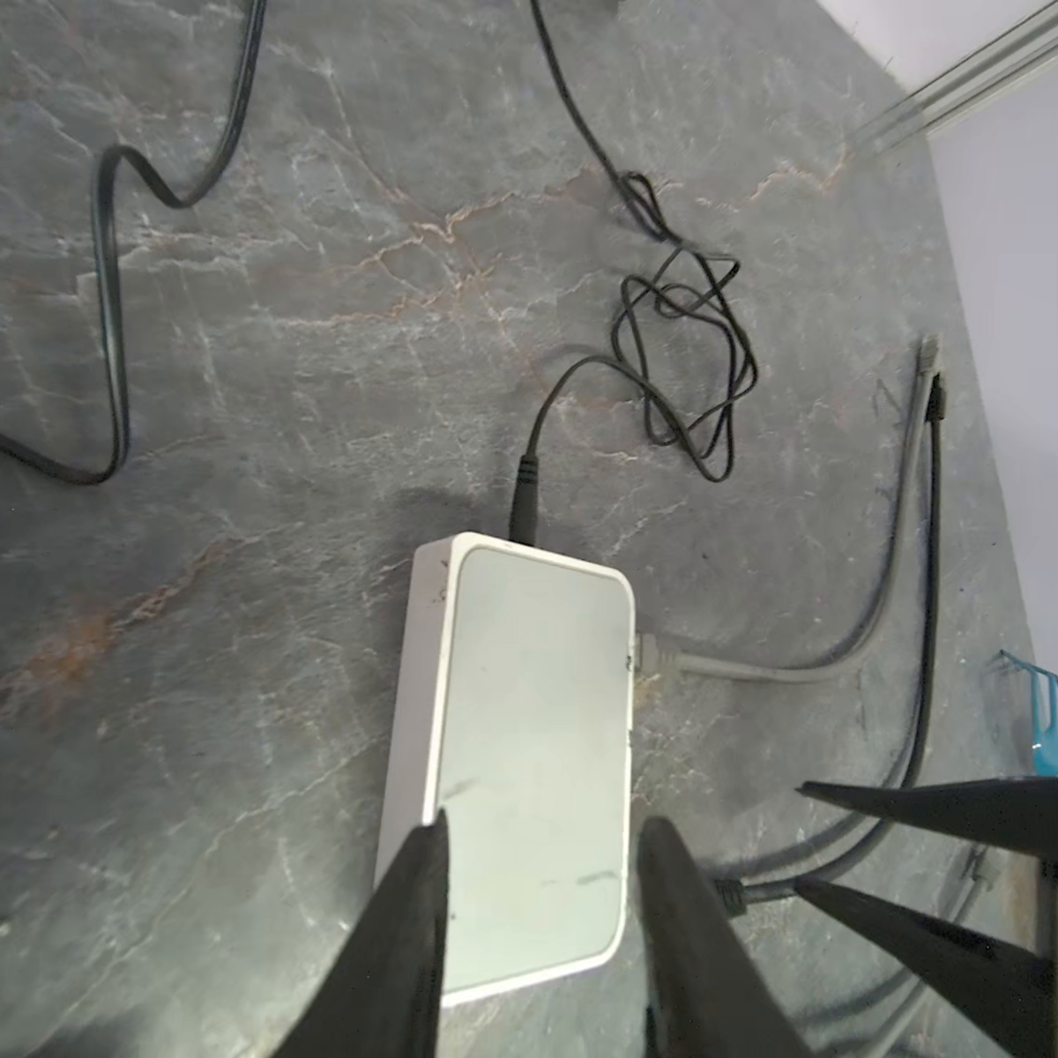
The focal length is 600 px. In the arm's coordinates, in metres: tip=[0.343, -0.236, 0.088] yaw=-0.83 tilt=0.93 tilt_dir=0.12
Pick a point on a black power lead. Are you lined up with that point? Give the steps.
Black power lead: pixel (681, 302)
Spot straight below the gripper: (343, 798)
Error right in the picture ≈ 0.143 m
Error up in the picture ≈ 0.184 m
Picture right, in the arm's axes = (cos(yaw), sin(yaw)) = (cos(-0.83), sin(-0.83)) = (0.675, -0.738)
Picture up, in the arm's axes = (-sin(yaw), cos(yaw)) = (0.738, 0.675)
Move = error right × picture right + error up × picture up = 0.143 × (0.675, -0.738) + 0.184 × (0.738, 0.675) = (0.232, 0.019) m
Target = tip + move = (0.343, -0.236) + (0.232, 0.019) = (0.575, -0.217) m
Length of the move = √(0.232² + 0.019²) = 0.233 m
Lined up (within 0.02 m)? 0.233 ≥ 0.02, so no
